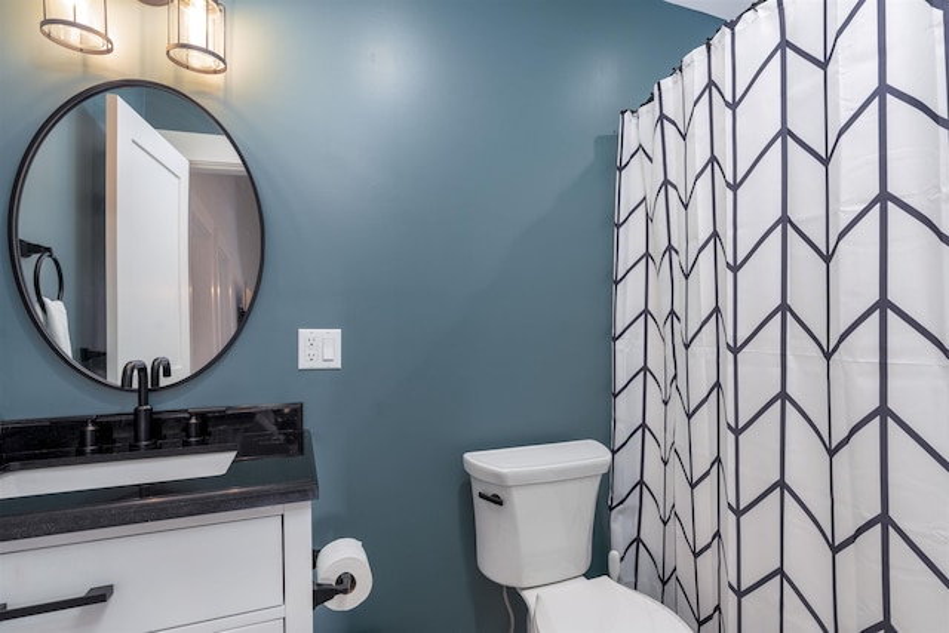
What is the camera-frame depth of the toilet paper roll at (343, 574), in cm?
113.9
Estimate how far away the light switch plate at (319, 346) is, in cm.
139.8
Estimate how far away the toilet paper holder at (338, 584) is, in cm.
107.7
